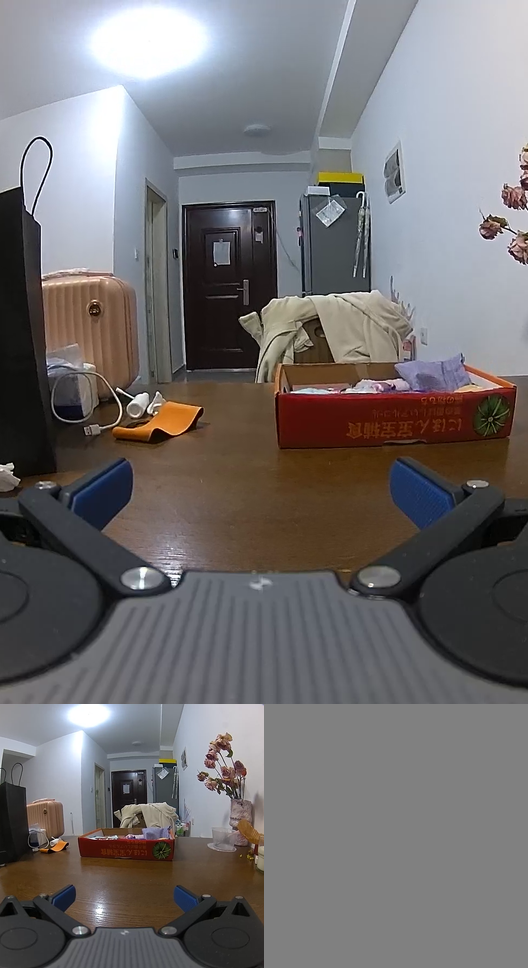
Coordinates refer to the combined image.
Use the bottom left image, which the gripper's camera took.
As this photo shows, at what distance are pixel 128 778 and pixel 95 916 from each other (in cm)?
504.8

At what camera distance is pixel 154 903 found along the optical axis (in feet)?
0.84

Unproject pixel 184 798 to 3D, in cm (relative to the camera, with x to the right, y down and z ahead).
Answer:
(92.2, -67.6, 249.9)

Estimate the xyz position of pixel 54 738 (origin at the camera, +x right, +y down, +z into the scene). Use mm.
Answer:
(-1774, -2369, 2687)

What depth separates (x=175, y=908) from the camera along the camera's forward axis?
0.24 m

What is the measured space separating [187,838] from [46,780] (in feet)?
10.97

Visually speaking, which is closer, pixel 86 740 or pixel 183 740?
pixel 183 740

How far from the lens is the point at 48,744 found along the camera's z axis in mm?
2726

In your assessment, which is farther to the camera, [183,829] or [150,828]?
[183,829]

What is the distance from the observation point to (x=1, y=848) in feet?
1.42

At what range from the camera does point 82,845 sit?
0.51 metres

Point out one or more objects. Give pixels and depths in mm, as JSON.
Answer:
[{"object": "plastic cup", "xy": [223, 839], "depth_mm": 567}, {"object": "purple cloth", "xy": [155, 833], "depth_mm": 627}]

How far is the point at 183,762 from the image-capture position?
228.3 centimetres

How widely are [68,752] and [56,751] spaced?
0.33 m

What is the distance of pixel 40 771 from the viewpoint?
9.426 ft

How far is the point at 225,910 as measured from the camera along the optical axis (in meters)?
0.06

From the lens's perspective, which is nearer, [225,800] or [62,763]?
[225,800]

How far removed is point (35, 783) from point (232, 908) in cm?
395.3
